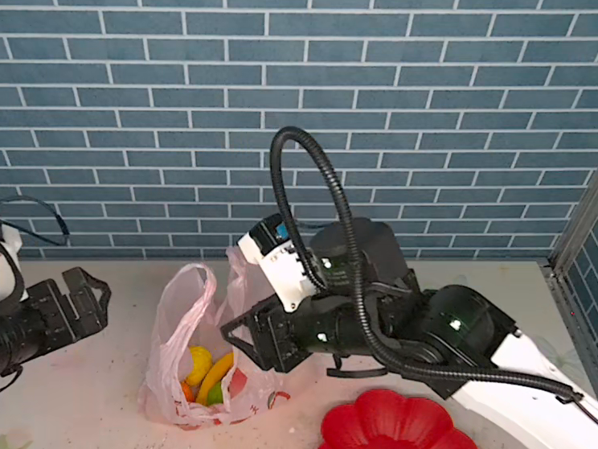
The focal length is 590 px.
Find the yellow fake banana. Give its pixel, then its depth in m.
(201, 372), 1.011 m
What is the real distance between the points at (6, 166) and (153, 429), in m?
0.557
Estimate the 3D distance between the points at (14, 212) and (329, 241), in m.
0.875
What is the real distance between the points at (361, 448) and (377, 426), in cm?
4.8
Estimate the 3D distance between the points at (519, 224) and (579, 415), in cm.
85.7
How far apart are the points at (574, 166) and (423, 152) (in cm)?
28.9
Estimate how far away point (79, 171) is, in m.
1.100
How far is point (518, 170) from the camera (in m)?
1.105
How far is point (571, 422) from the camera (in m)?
0.444
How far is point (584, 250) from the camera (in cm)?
120.7
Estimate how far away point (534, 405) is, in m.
0.446
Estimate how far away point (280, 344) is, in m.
0.579
